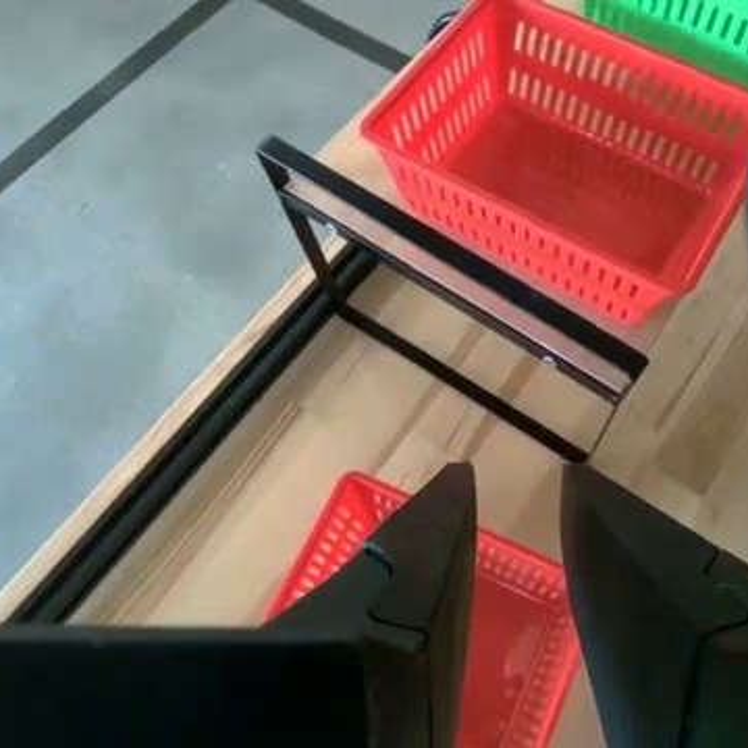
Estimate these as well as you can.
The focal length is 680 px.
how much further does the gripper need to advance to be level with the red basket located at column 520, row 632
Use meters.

Around 0.218 m.

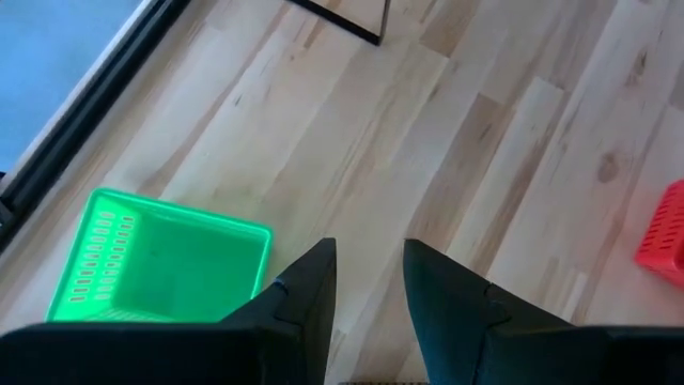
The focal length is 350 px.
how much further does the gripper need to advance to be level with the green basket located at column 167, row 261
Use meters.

Around 0.185 m.

